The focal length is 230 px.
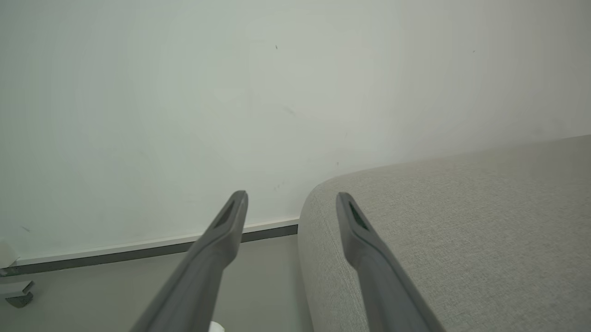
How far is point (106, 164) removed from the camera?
63.0 centimetres

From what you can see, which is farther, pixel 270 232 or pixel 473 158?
pixel 270 232

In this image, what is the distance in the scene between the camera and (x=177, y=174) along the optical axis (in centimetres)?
67.0

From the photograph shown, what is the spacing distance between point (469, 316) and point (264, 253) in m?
0.637

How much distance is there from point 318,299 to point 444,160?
33.4 centimetres

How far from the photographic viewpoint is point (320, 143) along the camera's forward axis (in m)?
0.681

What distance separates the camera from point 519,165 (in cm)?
35.5

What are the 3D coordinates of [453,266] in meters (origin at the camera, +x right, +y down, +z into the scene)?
(0.163, 0.085, 0.229)

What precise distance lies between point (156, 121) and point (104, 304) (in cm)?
55.5

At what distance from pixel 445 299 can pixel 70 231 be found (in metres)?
1.006

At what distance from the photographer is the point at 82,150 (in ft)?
1.982

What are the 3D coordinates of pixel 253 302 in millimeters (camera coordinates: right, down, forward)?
(-111, 318, 609)

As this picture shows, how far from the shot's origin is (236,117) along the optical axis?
61.6 cm

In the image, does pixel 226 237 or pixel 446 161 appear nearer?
pixel 226 237

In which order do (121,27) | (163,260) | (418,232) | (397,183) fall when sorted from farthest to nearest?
(163,260), (121,27), (397,183), (418,232)

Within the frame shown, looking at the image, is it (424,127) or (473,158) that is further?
(424,127)

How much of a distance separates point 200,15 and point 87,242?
78.8 cm

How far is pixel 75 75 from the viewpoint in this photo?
0.523m

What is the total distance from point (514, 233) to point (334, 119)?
493 millimetres

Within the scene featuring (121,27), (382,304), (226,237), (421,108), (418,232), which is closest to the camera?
(382,304)

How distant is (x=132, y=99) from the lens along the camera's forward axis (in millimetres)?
564

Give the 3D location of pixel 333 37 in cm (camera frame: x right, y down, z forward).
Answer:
(9.4, -36.4, 55.6)

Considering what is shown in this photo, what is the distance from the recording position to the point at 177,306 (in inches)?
2.38
